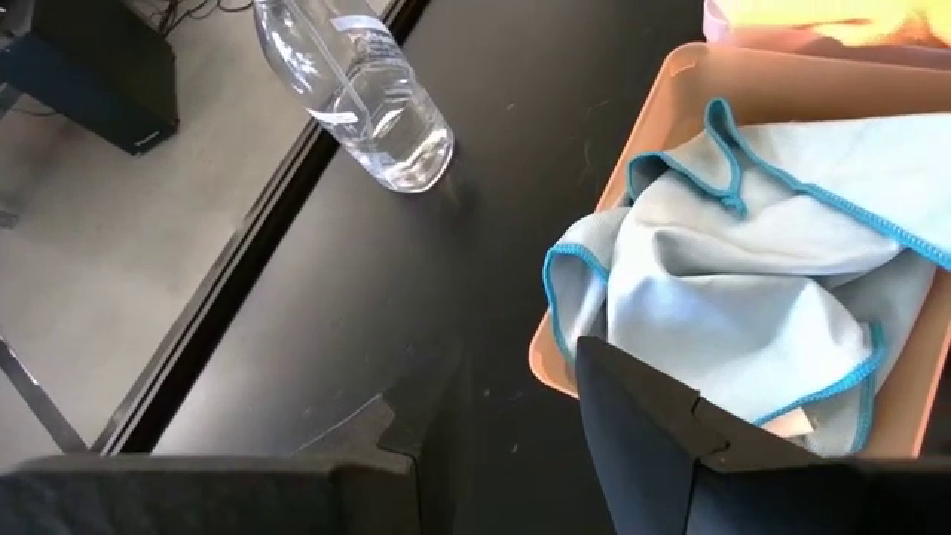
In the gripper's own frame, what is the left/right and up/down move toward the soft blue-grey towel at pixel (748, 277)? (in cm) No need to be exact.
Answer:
right 13, then down 3
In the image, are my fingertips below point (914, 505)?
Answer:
no
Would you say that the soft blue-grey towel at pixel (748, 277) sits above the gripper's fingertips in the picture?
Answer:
yes
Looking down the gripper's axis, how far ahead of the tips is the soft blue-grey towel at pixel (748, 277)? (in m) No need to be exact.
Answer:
0.13
